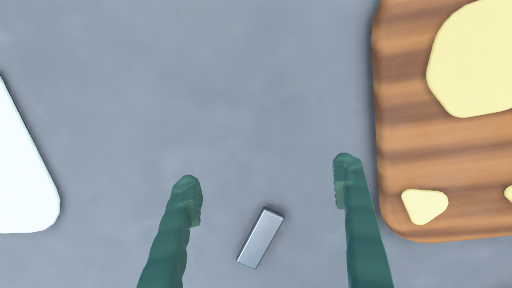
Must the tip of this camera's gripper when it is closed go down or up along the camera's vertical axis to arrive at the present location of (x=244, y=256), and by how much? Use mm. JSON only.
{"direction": "down", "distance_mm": 108}

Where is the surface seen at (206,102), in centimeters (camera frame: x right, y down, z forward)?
(-5.2, -4.4, 24.1)

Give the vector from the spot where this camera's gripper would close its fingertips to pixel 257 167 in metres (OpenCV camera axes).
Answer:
(-0.005, 0.000, 0.084)

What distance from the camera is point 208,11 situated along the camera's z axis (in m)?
0.220

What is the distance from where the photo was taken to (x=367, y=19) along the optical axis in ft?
0.700

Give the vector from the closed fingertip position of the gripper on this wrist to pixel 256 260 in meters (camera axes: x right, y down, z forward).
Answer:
(-0.007, 0.112, 0.101)

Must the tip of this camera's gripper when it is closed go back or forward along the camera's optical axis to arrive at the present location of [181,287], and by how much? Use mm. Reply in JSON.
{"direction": "back", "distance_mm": 83}

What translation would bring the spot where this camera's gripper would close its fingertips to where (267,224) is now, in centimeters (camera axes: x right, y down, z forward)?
(0.6, 6.5, 8.9)

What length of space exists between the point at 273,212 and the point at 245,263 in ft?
0.247

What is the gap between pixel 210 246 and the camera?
0.284 m

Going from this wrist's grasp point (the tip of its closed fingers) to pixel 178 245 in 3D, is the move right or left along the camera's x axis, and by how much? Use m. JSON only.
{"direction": "left", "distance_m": 0.041}

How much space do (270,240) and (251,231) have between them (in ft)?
0.080

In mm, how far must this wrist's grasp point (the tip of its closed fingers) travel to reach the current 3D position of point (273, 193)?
96

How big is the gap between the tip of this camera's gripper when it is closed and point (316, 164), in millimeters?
98

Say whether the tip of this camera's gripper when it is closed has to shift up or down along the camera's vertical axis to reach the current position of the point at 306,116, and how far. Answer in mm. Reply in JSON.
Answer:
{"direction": "up", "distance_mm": 55}

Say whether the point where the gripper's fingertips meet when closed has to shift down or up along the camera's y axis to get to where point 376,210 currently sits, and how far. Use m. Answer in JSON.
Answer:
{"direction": "down", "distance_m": 0.049}

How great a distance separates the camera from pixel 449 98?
0.669 ft

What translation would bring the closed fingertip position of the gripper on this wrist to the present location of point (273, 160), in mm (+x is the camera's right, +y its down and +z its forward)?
(12, -8, 81)

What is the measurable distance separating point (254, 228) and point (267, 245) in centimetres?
2.6

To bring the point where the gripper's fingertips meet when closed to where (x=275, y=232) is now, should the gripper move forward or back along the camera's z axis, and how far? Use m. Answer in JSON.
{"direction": "forward", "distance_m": 0.091}
